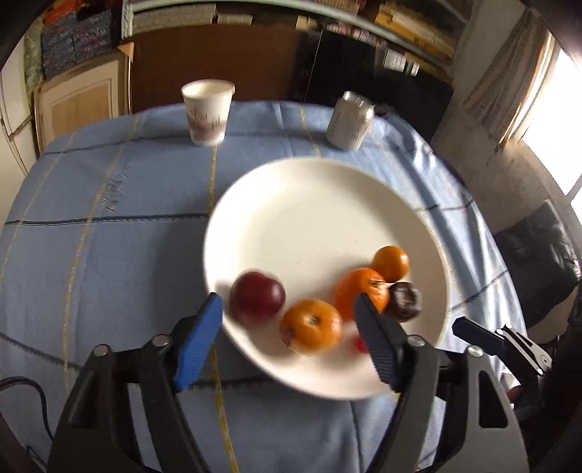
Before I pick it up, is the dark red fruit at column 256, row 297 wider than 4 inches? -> no
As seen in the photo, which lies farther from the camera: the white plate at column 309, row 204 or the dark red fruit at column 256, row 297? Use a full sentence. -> Checking the white plate at column 309, row 204 against the dark red fruit at column 256, row 297, the farther from the camera turns out to be the white plate.
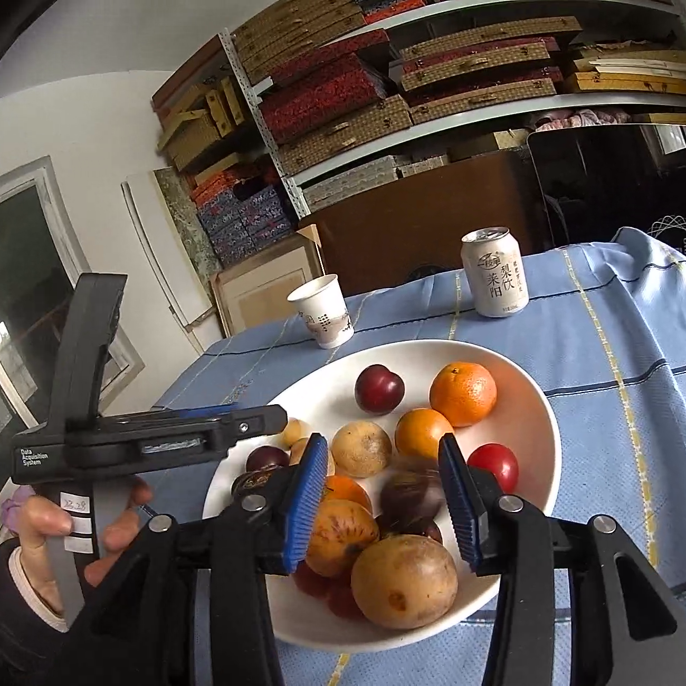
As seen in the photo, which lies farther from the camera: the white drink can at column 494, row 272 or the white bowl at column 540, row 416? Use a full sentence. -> Checking the white drink can at column 494, row 272 against the white bowl at column 540, row 416, the farther from the camera turns out to be the white drink can.
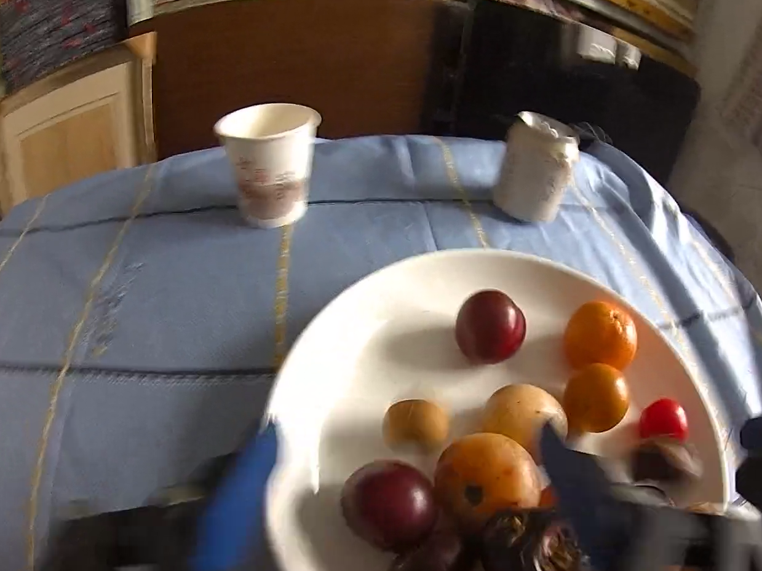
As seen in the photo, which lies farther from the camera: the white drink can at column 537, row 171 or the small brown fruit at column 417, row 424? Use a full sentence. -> Checking the white drink can at column 537, row 171 against the small brown fruit at column 417, row 424, the farther from the camera turns out to be the white drink can.
